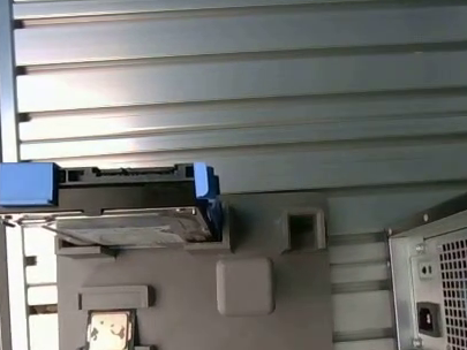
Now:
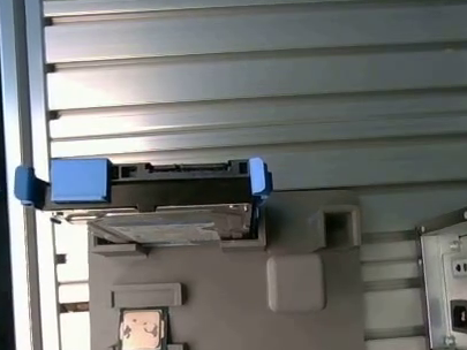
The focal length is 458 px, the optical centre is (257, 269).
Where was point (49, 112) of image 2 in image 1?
[18, 114]
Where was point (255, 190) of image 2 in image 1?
[199, 194]
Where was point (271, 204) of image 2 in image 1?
[238, 206]
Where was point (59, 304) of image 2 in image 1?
[28, 306]
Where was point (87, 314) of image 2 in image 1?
[55, 316]
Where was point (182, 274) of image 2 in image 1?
[149, 276]
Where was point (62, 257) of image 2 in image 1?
[32, 259]
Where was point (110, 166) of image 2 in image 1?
[56, 170]
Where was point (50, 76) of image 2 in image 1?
[19, 79]
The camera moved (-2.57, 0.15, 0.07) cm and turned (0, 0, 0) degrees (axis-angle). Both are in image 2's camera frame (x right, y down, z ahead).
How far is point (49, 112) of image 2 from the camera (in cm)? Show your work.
Same point in image 1: (18, 114)
Lens distortion: small
With the camera's turn undone = (18, 114) rotated by (0, 0, 0) degrees = (18, 114)
Parallax in x = 18 - 49 = -31 px
Pixels from centre = 18 - 257 = -239 px
Depth = (focal length × move right - pixels from centre × move ahead) / parallax = (458 × (-2.57) - (-239) × 0.07) / (-31) = (-1177.06 - (-16.73)) / (-31) = -1160.33 / (-31) = 37.4 cm
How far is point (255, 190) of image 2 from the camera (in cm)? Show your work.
Same point in image 1: (199, 194)
Lens distortion: small
With the camera's turn undone = (199, 194) rotated by (0, 0, 0) degrees = (199, 194)
Parallax in x = 199 - 255 = -56 px
Pixels from centre = 199 - 257 = -58 px
Depth = (focal length × move right - pixels from centre × move ahead) / parallax = (458 × (-2.57) - (-58) × 0.07) / (-56) = (-1177.06 - (-4.06)) / (-56) = -1173 / (-56) = 20.9 cm
